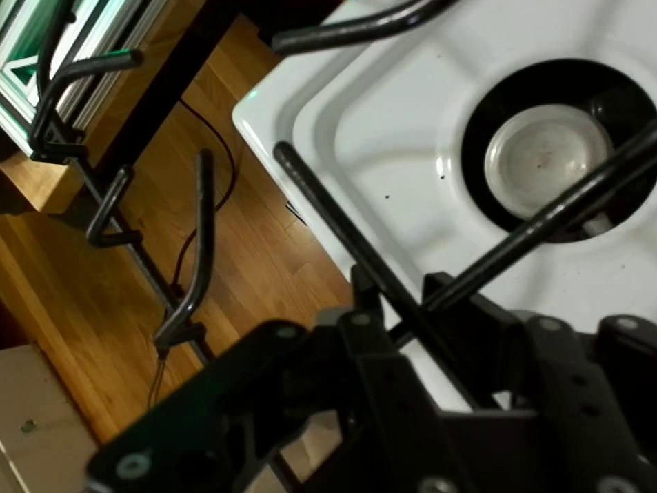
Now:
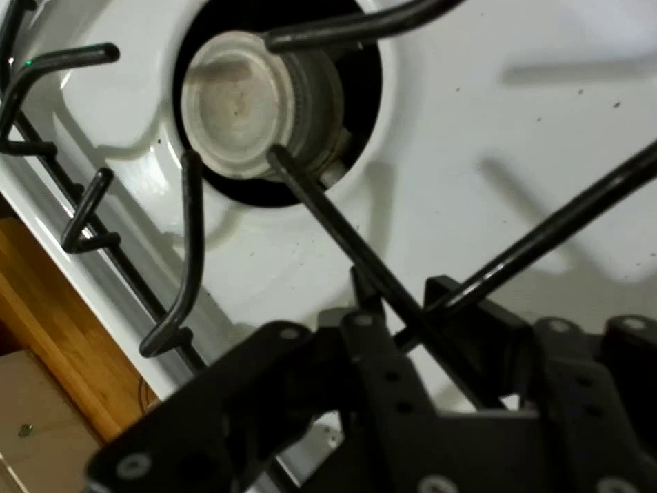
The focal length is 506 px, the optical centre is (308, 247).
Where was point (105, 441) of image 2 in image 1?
[101, 443]
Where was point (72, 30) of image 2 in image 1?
[374, 79]
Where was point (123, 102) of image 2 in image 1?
[410, 142]
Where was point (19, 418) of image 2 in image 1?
[22, 413]
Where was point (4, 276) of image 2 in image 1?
[21, 268]
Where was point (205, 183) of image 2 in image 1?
[479, 214]
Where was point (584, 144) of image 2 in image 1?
out of view
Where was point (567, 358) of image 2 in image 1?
on the gripper
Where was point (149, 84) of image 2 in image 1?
[439, 131]
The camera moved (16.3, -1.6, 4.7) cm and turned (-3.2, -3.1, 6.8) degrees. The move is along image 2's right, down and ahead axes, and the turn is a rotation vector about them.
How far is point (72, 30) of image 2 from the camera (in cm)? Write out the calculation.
Match in image 1: (374, 79)
Lens distortion: small
Corrected for the turn = (374, 79) rotated by (3.2, 3.1, -6.8) degrees = (381, 37)
Disparity in x = 381 - 72 = 309 px
Pixels from centre = 381 - 308 = 73 px
Depth = (focal length × move right - pixels from centre × move ahead) / disparity = (506 × 16.3 - 73 × 4.7) / 309 = (8247.8 - 343.1) / 309 = 7904.7 / 309 = 25.6 cm
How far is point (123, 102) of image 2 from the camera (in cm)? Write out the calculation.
Match in image 1: (410, 142)
Lens distortion: small
Corrected for the turn = (410, 142) rotated by (3.2, 3.1, -6.8) degrees = (425, 97)
Disparity in x = 425 - 123 = 302 px
Pixels from centre = 425 - 308 = 117 px
Depth = (focal length × move right - pixels from centre × move ahead) / disparity = (506 × 16.3 - 117 × 4.7) / 302 = (8247.8 - 549.9) / 302 = 7697.9 / 302 = 25.5 cm
